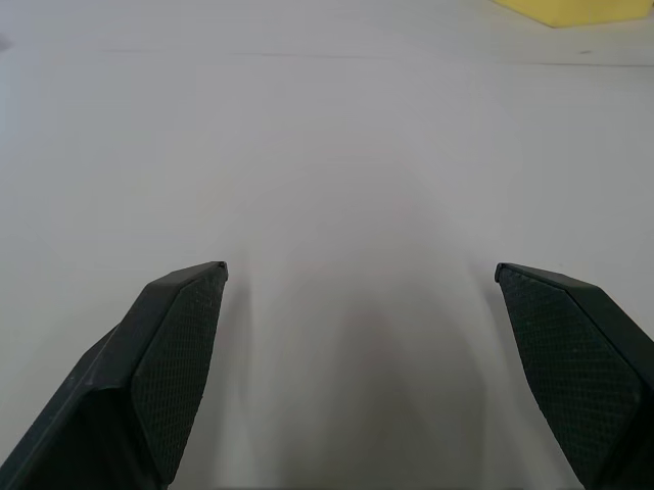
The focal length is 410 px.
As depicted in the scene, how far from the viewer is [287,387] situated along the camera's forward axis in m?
0.10

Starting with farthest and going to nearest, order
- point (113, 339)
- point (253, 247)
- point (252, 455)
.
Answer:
point (253, 247)
point (252, 455)
point (113, 339)

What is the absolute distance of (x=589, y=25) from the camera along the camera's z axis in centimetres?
33.0

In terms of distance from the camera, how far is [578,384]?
67 millimetres

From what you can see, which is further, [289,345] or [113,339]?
[289,345]

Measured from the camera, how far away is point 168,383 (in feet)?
0.22

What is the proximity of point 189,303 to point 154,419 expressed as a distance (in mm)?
22

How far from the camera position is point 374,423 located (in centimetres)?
9.6

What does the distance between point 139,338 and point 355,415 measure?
0.06 metres

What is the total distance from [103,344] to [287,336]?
0.178 feet

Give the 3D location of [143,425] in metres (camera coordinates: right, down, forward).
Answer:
(-0.027, 0.027, 0.059)

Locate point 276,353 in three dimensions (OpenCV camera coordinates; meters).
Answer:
(-0.014, 0.029, 0.109)

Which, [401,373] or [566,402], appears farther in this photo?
[401,373]

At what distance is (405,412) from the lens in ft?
0.32

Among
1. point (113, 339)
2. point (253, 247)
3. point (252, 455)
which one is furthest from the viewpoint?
point (253, 247)

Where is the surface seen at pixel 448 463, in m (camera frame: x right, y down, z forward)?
(0.027, 0.049, 0.090)

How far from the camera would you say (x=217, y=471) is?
0.293 feet

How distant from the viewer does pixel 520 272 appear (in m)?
0.09

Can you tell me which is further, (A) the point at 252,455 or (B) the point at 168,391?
(A) the point at 252,455

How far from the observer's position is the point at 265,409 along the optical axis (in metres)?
0.10

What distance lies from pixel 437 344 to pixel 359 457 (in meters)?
0.04

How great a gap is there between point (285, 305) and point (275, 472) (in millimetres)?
45
